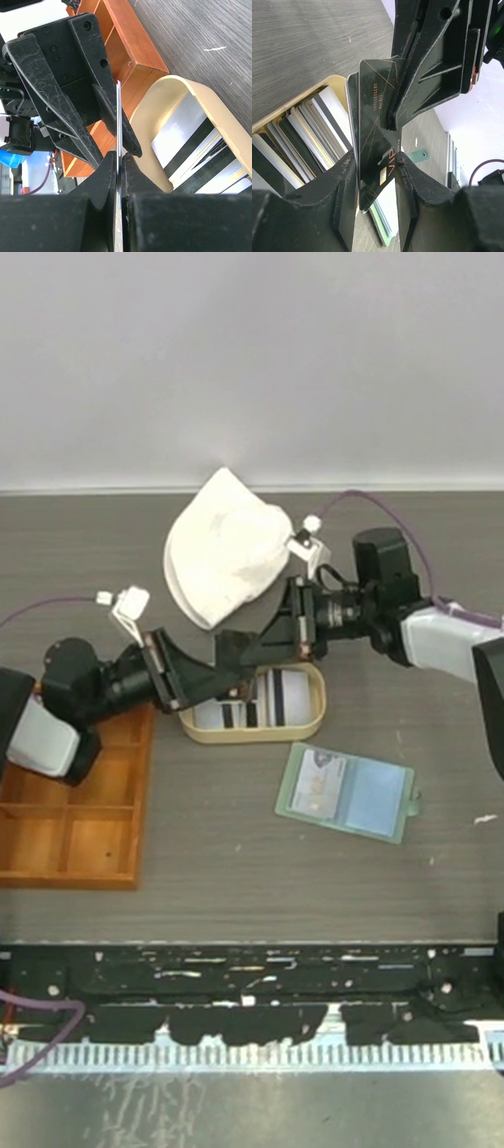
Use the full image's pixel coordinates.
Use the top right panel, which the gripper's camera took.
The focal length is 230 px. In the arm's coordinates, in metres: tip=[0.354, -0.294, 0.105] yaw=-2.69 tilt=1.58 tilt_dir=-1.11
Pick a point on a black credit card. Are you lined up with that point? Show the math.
Black credit card: pixel (378, 121)
Going straight down, the gripper lands at: (376, 154)
Gap right in the image ≈ -0.021 m
Gap up in the image ≈ 0.005 m
Image right, in the arm's axes = (cos(yaw), sin(yaw)) = (cos(-2.69), sin(-2.69)) = (-0.900, -0.436)
Image up, in the arm's axes = (-sin(yaw), cos(yaw)) = (0.436, -0.900)
Move = gap right · image right + gap up · image up = -0.021 · (-0.900, -0.436) + 0.005 · (0.436, -0.900) = (0.021, 0.005) m
Target = tip + move = (0.354, -0.294) + (0.021, 0.005) = (0.375, -0.289) m
Length of the move = √(0.021² + 0.005²) = 0.022 m
Lined up (within 0.02 m)? 0.022 ≥ 0.02, so no
